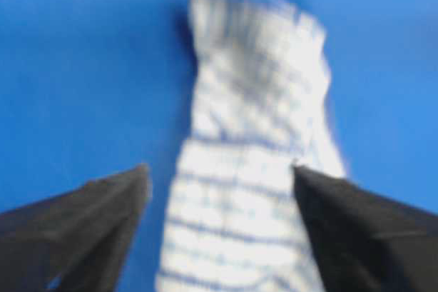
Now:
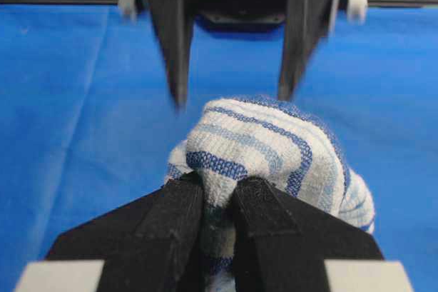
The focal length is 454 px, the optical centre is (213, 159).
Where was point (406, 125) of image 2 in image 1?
out of view
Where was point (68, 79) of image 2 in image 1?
out of view
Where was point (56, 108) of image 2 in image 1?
out of view
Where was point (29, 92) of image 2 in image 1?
out of view
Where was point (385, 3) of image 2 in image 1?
out of view
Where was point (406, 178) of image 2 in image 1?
out of view
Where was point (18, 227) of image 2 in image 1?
on the gripper
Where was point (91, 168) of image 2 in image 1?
out of view
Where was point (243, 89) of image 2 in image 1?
out of view
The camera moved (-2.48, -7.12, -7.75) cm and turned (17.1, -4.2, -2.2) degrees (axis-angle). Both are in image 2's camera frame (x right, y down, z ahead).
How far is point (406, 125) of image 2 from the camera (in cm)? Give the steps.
Same point in image 1: out of view, so can't triangulate
Estimated depth ≈ 50.8 cm
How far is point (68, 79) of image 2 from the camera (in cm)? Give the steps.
Same point in image 1: out of view, so can't triangulate
Estimated depth ≈ 56.5 cm
